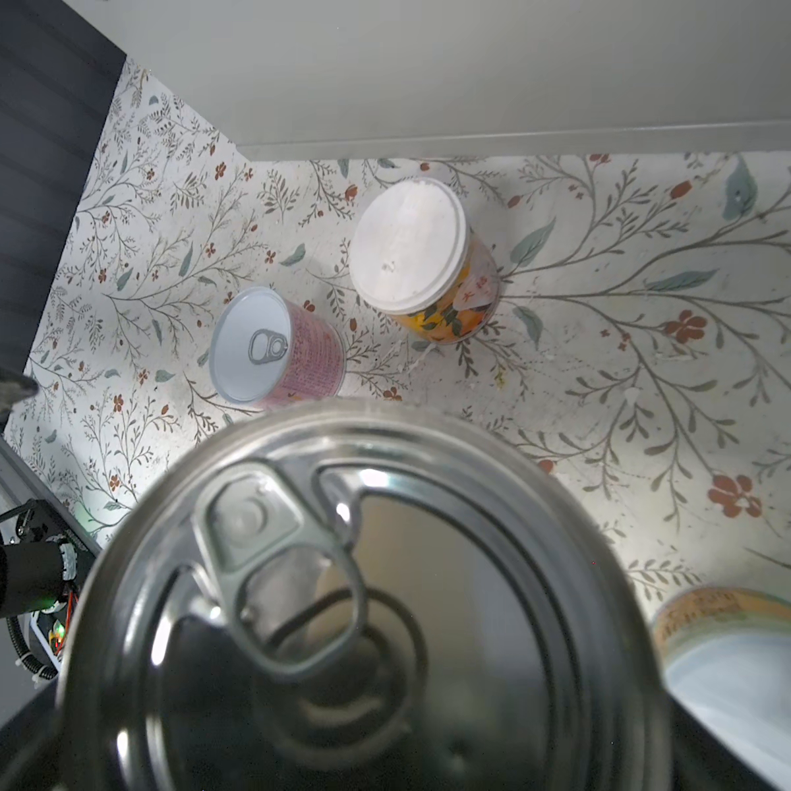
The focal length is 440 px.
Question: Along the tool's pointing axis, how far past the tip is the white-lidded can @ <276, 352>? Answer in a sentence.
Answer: In the pointing direction, the distance still to close between the jaws and the white-lidded can @ <276, 352> is 19.6 cm.

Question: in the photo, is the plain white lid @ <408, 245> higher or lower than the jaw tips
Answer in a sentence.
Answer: The plain white lid @ <408, 245> is higher in the photo.

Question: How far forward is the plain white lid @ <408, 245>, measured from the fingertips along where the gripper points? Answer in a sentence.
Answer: The remaining forward travel before the fingers are even with the plain white lid @ <408, 245> is 16.7 cm.

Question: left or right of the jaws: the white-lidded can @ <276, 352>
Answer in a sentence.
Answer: To grasp the white-lidded can @ <276, 352>, the jaws have to slide left.

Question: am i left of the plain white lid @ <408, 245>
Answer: Yes.

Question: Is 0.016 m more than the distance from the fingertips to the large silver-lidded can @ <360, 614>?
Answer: No.

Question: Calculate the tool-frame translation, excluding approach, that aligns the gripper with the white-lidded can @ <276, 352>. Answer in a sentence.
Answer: Move the gripper 4.8 cm to the left and 2.1 cm down.

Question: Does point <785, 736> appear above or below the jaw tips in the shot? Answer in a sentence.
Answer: In the shot, point <785, 736> is below the jaw tips.

